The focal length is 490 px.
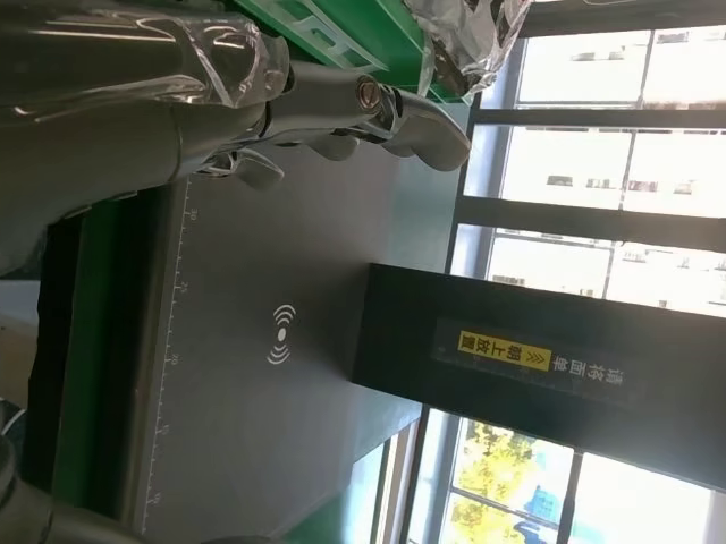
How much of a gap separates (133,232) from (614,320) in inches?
16.26

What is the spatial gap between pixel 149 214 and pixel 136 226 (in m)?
0.011

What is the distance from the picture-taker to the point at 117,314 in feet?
0.958

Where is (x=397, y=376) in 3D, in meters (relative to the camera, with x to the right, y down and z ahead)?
(0.037, 0.114, 0.534)

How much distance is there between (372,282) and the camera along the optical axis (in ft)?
1.815

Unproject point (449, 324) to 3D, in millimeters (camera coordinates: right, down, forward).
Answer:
(89, 55, 514)

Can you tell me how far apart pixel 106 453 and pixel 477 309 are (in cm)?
35.4

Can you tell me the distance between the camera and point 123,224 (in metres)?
0.287

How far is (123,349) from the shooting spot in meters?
0.292

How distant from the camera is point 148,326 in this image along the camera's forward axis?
11.41 inches

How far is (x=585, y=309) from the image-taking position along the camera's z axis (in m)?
0.468

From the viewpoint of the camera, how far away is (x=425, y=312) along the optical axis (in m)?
0.524

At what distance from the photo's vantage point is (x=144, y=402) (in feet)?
0.966
